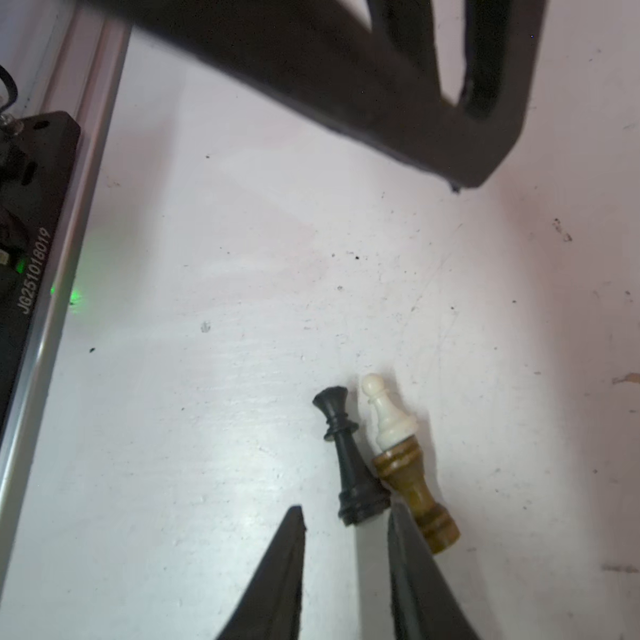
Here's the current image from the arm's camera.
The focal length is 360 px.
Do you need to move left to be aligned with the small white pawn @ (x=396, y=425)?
no
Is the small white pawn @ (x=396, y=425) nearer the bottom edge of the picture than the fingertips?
no
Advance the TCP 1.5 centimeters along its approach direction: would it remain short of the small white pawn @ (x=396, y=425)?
yes
